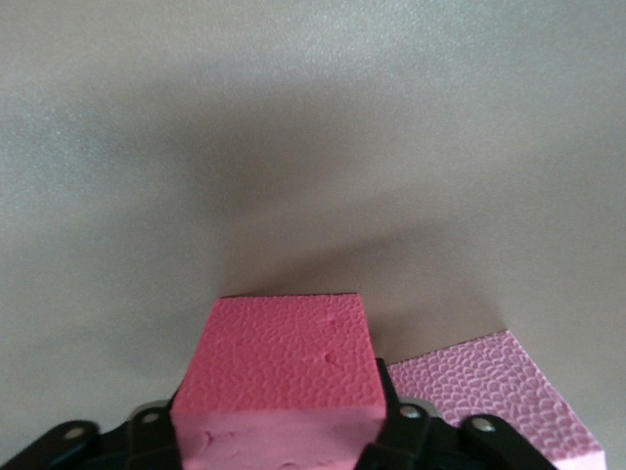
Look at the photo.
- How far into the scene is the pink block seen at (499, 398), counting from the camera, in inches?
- 5.5 inches.
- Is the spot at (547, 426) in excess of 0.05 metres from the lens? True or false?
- True.
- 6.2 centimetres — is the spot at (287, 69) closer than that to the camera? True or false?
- False.
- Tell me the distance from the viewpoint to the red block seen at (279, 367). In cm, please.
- 11.7 centimetres.
